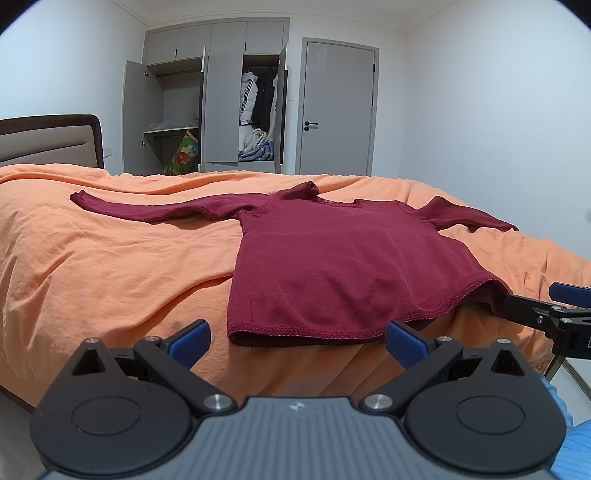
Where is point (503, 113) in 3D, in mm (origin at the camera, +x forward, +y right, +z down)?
(1361, 1447, -975)

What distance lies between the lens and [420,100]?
249.0 cm

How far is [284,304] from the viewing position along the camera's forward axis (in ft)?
0.814

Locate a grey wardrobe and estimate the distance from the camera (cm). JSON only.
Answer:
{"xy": [222, 103], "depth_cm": 274.5}

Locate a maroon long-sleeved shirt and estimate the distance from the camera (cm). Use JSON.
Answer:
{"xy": [332, 265], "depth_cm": 29.5}

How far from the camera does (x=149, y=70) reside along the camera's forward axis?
2.536 m

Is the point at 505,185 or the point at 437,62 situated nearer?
the point at 505,185

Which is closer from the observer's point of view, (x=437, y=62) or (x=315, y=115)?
(x=437, y=62)

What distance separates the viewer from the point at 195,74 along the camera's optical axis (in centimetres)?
299.2

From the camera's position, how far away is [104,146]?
209.3cm

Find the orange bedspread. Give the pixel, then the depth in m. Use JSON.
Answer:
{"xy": [110, 265], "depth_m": 0.261}

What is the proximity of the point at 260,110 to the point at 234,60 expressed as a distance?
706 mm

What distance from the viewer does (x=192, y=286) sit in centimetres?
25.8

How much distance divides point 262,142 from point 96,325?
311.2 cm

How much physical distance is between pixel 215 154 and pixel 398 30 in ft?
9.187

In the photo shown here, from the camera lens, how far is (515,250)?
45.2 centimetres

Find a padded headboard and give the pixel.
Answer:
(48, 142)

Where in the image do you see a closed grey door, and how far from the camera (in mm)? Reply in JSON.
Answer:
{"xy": [335, 110], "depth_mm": 2918}

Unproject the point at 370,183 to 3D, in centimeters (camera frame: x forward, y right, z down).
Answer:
(102.5, 27.8, -26.1)

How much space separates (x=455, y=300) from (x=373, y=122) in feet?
10.765

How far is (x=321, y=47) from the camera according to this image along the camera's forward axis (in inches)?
101.40

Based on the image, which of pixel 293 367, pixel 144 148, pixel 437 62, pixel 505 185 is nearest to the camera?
pixel 293 367
